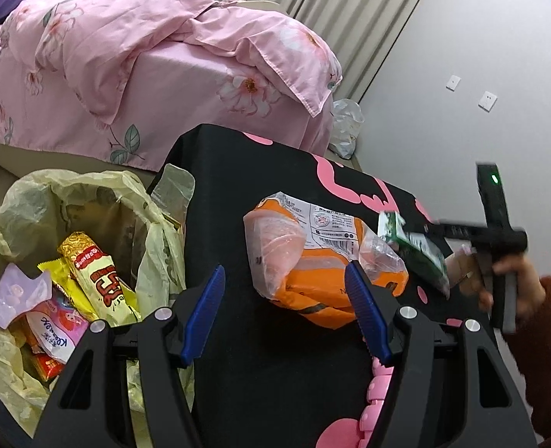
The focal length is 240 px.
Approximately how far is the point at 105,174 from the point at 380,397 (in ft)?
1.009

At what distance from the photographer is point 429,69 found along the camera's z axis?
102.8 centimetres

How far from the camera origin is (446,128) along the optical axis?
897 millimetres

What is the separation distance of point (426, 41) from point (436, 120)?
77.5cm

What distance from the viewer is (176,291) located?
165mm

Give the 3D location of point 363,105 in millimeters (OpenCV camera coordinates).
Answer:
(804, -1075, 1875)

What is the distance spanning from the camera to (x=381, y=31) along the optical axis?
56.24 inches

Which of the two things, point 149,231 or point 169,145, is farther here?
point 169,145

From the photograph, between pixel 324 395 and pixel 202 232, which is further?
pixel 202 232

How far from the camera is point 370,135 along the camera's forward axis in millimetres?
1647

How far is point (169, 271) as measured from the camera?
0.170 metres

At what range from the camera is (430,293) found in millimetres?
286

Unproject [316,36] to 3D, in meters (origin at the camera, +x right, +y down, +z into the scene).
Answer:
(0.075, -0.355, 0.345)

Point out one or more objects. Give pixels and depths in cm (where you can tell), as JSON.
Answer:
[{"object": "bed", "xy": [131, 59], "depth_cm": 29.0}, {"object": "orange plastic package", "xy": [325, 268], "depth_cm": 17.0}, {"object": "yellow trash bag", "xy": [73, 202]}]

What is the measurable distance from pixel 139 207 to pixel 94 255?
66mm

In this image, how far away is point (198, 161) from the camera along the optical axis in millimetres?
251

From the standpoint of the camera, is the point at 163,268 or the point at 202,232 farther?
the point at 202,232

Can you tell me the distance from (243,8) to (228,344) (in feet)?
1.811
